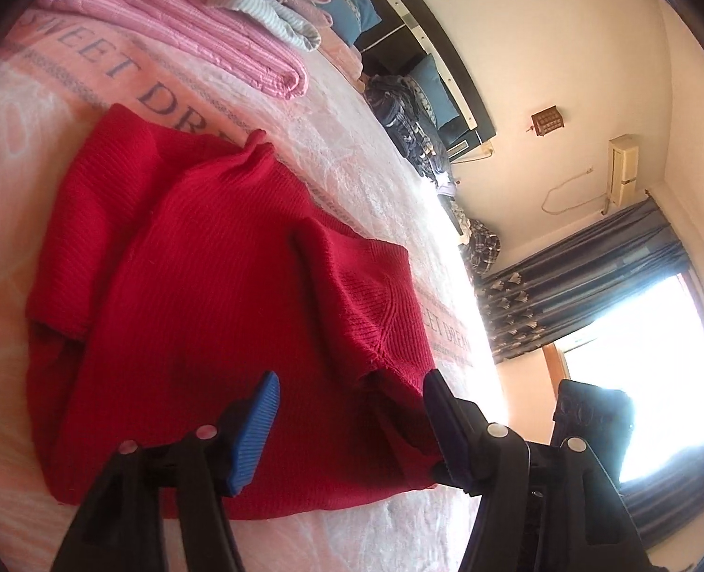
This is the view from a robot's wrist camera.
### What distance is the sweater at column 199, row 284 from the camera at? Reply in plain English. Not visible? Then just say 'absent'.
I'd estimate 0.14m.

